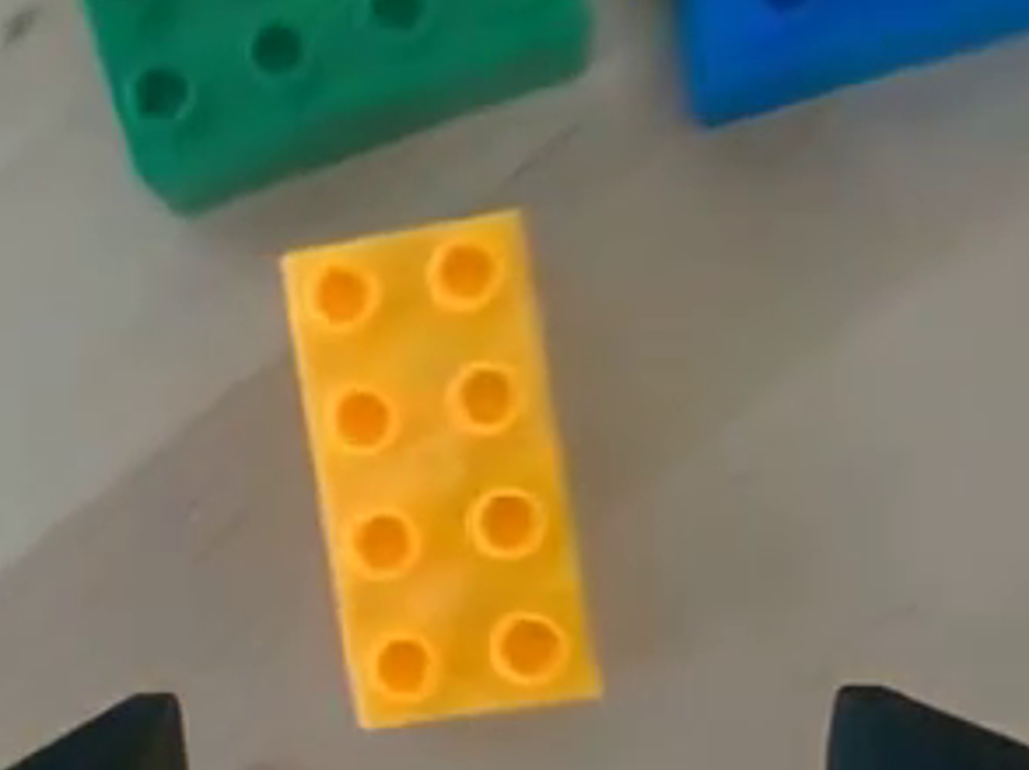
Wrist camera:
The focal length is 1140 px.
So how long's the yellow-orange block seen at x=439, y=467? 6.2 cm.
how wide would u say the yellow-orange block seen at x=439, y=467 is 3.2 cm.
What depth does the camera see the green block seen at x=337, y=64 at? 15.1 cm.
Give me the range from the camera to the yellow-orange block seen at x=439, y=467. 14.6 cm.
